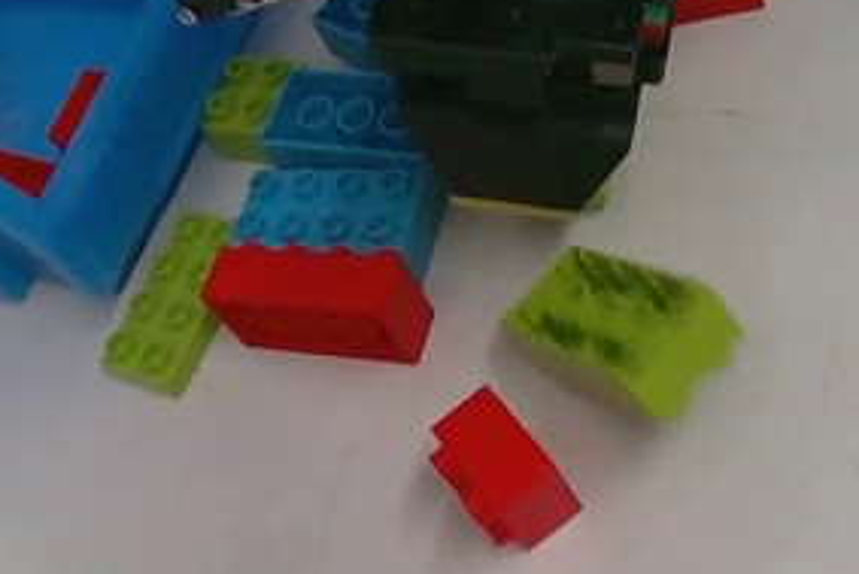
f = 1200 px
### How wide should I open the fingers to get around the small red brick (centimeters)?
2.5

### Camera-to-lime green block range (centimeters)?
30.0

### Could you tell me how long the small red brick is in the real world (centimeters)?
4.3

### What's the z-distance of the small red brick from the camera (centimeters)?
30.3

